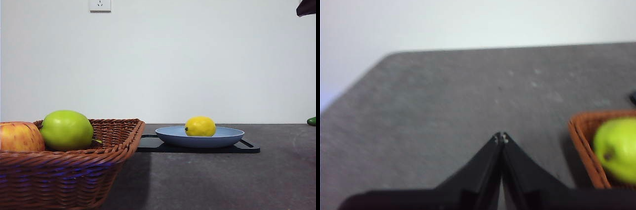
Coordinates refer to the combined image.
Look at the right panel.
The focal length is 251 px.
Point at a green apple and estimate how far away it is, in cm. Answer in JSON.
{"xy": [629, 149], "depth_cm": 25.9}
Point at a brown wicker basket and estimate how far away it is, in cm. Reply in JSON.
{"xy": [580, 135], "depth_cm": 29.8}
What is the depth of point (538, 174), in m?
0.087
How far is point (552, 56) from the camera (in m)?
0.717
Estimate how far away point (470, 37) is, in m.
0.780
